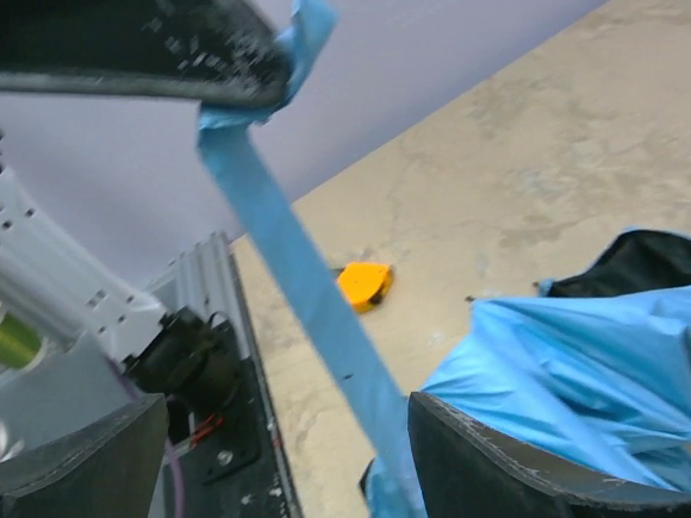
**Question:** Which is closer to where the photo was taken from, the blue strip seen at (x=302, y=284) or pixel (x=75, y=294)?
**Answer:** the blue strip seen at (x=302, y=284)

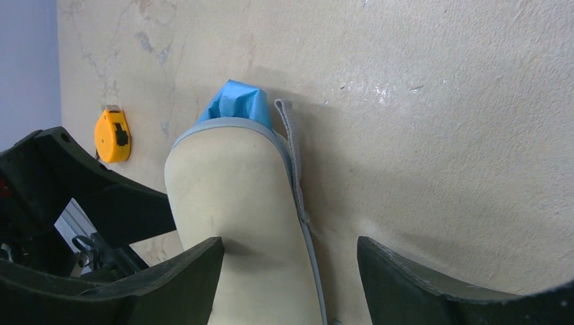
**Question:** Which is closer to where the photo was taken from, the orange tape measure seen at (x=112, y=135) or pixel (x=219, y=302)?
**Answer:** pixel (x=219, y=302)

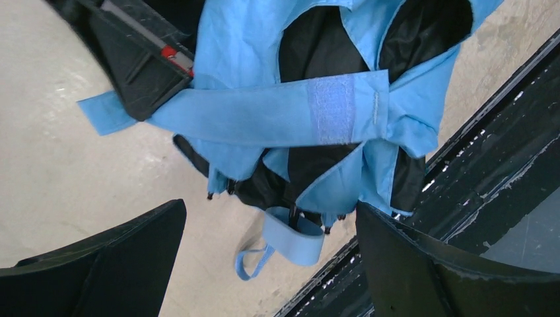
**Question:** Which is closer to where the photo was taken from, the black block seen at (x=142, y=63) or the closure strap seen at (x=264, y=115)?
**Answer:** the closure strap

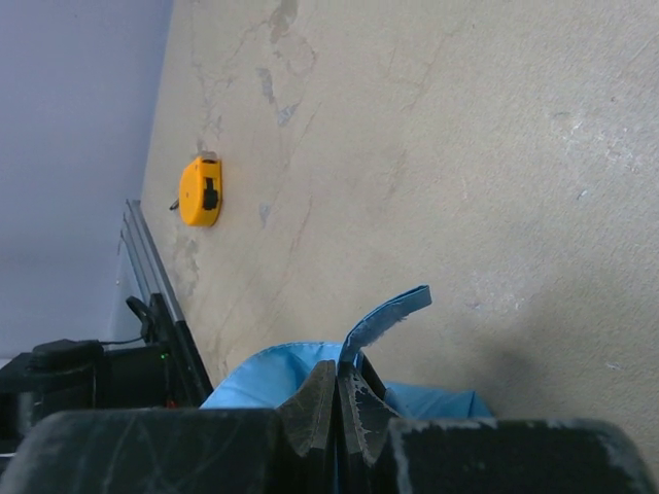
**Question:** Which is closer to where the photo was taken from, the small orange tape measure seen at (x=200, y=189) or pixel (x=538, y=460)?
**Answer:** pixel (x=538, y=460)

